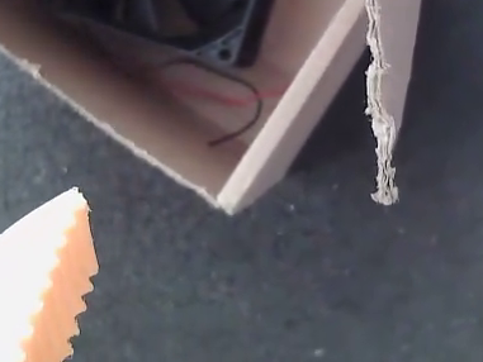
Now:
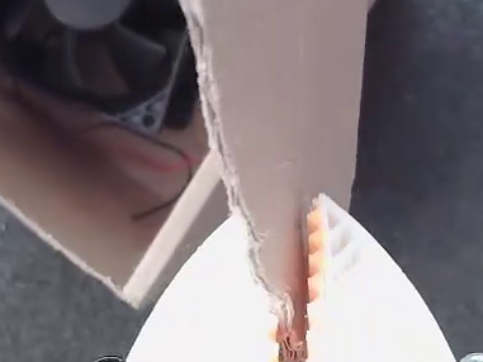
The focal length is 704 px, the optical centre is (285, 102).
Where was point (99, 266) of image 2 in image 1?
[192, 178]
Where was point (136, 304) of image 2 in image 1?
[230, 210]
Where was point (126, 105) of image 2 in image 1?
[201, 41]
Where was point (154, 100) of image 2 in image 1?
[230, 35]
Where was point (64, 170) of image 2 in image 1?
[141, 102]
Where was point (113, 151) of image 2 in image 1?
[181, 90]
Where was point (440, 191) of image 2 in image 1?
out of view
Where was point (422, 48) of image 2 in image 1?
out of view
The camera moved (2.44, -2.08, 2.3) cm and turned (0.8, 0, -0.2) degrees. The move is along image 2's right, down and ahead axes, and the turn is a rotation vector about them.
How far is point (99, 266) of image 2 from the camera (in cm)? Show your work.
In image 1: (192, 178)
Lens distortion: too large to triangulate
Estimated depth ~ 18.6 cm
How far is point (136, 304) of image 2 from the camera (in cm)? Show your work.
In image 1: (230, 210)
Lens distortion: too large to triangulate
Estimated depth ~ 17.8 cm
